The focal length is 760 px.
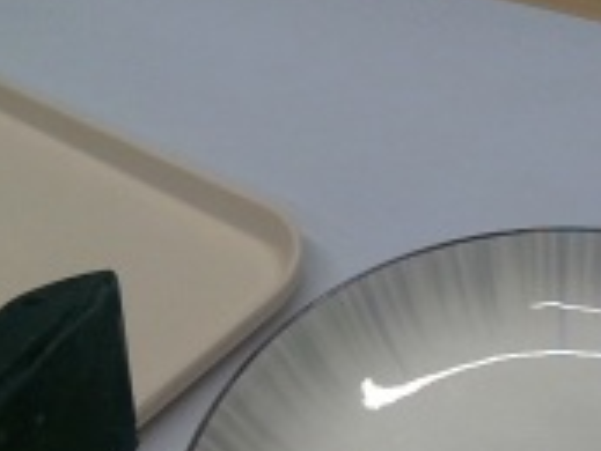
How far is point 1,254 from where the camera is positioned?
286 mm

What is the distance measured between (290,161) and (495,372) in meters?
0.14

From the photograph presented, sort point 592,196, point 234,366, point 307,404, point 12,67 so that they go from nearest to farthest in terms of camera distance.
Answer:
point 307,404, point 234,366, point 592,196, point 12,67

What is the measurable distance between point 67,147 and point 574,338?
0.23 metres

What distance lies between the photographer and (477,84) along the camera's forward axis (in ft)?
1.14

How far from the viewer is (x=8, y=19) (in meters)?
0.47

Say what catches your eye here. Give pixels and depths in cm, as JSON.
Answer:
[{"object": "plate", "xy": [564, 445], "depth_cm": 19.1}]

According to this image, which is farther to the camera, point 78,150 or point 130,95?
point 130,95

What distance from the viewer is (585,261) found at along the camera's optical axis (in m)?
0.21

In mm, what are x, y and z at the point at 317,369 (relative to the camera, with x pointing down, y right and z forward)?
(38, 5, 198)

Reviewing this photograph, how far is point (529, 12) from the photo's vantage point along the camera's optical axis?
0.40 metres

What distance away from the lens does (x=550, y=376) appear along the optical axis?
20.8cm

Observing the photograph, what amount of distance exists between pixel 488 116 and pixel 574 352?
141 millimetres

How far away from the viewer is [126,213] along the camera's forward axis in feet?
0.97

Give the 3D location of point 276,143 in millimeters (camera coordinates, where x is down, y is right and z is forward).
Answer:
(-35, -9, 329)

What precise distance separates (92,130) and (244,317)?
13.9 cm

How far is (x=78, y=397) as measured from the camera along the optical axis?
79 mm

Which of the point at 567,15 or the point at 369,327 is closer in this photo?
the point at 369,327
